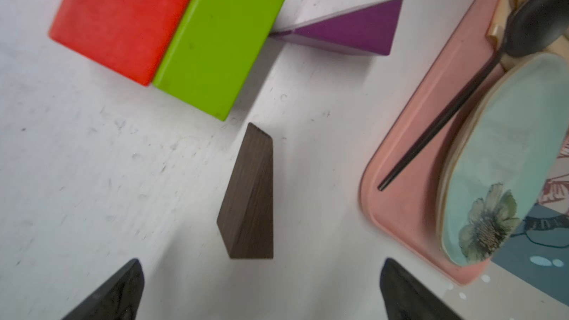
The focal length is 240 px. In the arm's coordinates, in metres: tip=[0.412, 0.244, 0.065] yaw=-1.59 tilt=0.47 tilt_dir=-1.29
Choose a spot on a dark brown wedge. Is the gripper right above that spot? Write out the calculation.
Dark brown wedge: pixel (249, 194)
Spot straight below the gripper: (243, 233)
Error right in the image ≈ 0.005 m
Error up in the image ≈ 0.018 m
Image right, in the arm's axes = (cos(yaw), sin(yaw)) = (cos(-1.59), sin(-1.59)) = (-0.019, -1.000)
Image up, in the arm's axes = (-sin(yaw), cos(yaw)) = (1.000, -0.019)
Move = error right · image right + error up · image up = 0.005 · (-0.019, -1.000) + 0.018 · (1.000, -0.019) = (0.018, -0.005) m
Goal = tip + move = (0.412, 0.244) + (0.018, -0.005) = (0.430, 0.239) m
Length of the move = √(0.018² + (-0.005)²) = 0.019 m
Lined up (within 0.02 m)? 0.019 < 0.02, so yes
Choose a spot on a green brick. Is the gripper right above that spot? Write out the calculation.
Green brick: pixel (222, 32)
Spot straight below the gripper: (243, 233)
Error right in the image ≈ -0.006 m
Error up in the image ≈ 0.084 m
Image right, in the arm's axes = (cos(yaw), sin(yaw)) = (cos(-1.59), sin(-1.59)) = (-0.019, -1.000)
Image up, in the arm's axes = (-sin(yaw), cos(yaw)) = (1.000, -0.019)
Move = error right · image right + error up · image up = -0.006 · (-0.019, -1.000) + 0.084 · (1.000, -0.019) = (0.084, 0.004) m
Goal = tip + move = (0.412, 0.244) + (0.084, 0.004) = (0.496, 0.248) m
Length of the move = √(0.084² + 0.004²) = 0.084 m
Lined up (within 0.02 m)? 0.084 ≥ 0.02, so no
